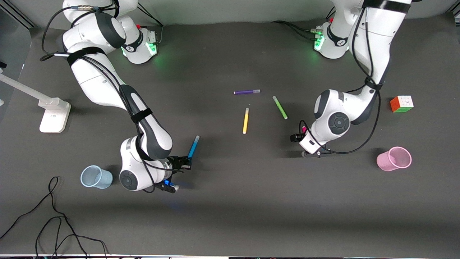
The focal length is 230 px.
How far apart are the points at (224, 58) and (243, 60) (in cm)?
9.9
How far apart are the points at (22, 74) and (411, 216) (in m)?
2.01
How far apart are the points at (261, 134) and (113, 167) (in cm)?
69.2
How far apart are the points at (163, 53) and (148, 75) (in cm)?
15.0
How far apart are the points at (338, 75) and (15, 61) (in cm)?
294.5
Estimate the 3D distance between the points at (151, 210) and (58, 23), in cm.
121.1
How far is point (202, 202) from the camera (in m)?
1.00
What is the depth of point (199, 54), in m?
1.26
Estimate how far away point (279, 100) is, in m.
1.15
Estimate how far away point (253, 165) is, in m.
1.05
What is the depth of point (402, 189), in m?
0.98
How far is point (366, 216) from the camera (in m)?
0.96
